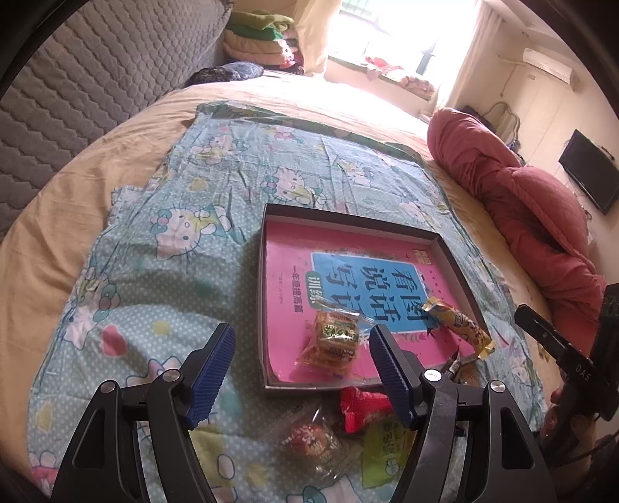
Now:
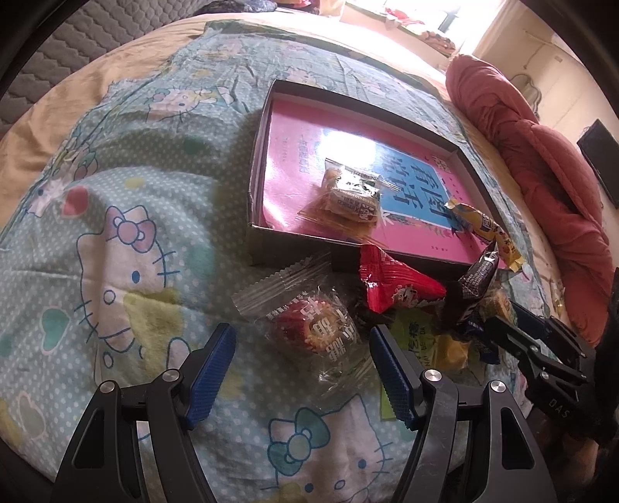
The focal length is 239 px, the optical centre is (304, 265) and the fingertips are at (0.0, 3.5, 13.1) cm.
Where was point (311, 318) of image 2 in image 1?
[309, 442]
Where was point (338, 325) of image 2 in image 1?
[326, 443]
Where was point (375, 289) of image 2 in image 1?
[351, 417]
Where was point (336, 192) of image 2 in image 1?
[324, 343]
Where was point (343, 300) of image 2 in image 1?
[330, 423]
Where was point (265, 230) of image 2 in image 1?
[274, 388]
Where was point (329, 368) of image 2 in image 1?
[322, 465]
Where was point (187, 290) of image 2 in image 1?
[225, 424]
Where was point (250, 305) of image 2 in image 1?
[269, 429]
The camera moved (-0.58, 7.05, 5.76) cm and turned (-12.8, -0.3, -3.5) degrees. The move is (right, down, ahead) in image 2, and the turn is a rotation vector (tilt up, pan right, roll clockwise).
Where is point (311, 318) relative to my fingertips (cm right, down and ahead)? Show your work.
In image 1: (309, 442)
Lens distortion: too large to triangulate
Depth by eye ≈ 10.8 cm
Right of the camera = (x - centre x) × depth / focal length = (311 - 304) × 10.8 / 239 = 0.3 cm
Down from the camera = (y - centre y) × depth / focal length = (318 - 265) × 10.8 / 239 = 2.4 cm
From the fingertips = (right, down, depth) - fingertips = (0.3, 2.4, 10.8) - (0.0, 3.5, 13.1) = (0.3, -1.1, -2.3) cm
Between the fingers? maybe
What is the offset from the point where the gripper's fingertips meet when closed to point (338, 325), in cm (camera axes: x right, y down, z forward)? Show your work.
In image 1: (326, 443)
Lens distortion: too large to triangulate
Depth by eye ≈ 11.2 cm
Right of the camera = (x - centre x) × depth / focal length = (338 - 304) × 11.2 / 239 = 1.6 cm
Down from the camera = (y - centre y) × depth / focal length = (325 - 265) × 11.2 / 239 = 2.8 cm
From the fingertips = (right, down, depth) - fingertips = (1.6, 2.8, 11.2) - (0.0, 3.5, 13.1) = (1.6, -0.7, -1.9) cm
Between the fingers? maybe
